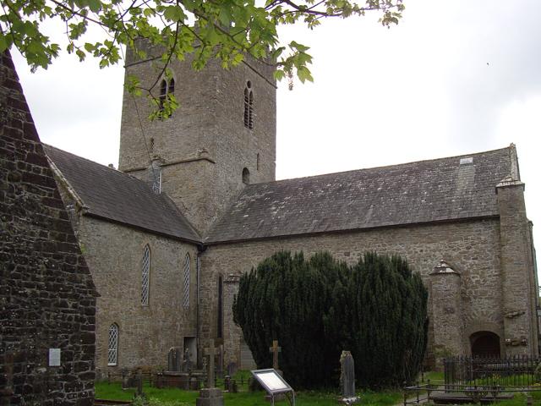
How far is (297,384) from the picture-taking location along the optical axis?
666 inches

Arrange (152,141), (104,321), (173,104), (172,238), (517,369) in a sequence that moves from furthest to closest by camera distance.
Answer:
(152,141)
(172,238)
(104,321)
(517,369)
(173,104)

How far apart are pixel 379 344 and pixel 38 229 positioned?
9667 millimetres

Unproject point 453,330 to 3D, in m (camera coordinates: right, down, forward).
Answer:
(6.21, 4.31, 20.55)

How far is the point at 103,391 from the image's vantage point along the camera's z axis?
17.9 meters

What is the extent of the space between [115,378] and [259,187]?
12682 mm

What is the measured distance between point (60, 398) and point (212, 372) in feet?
14.1

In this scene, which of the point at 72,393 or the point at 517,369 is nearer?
the point at 72,393

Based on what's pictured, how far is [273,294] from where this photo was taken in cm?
1736

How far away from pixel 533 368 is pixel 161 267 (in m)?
14.5

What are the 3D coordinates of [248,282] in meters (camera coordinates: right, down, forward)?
(-0.66, 2.43, 18.59)

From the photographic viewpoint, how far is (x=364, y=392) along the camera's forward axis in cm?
1627

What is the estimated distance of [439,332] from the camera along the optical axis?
20.7 m

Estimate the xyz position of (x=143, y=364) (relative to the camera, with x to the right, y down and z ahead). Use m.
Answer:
(-4.83, 6.11, 22.98)

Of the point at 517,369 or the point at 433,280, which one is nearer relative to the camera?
the point at 517,369

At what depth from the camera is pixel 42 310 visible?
33.1ft

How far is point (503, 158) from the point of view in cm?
2447

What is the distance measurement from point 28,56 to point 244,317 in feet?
38.5

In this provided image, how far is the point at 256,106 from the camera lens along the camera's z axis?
33125 mm

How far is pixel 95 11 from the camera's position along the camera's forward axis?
6012mm

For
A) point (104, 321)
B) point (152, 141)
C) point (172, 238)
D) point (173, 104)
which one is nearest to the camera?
point (173, 104)

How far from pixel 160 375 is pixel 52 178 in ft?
34.7

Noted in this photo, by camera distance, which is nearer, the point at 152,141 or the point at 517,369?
the point at 517,369
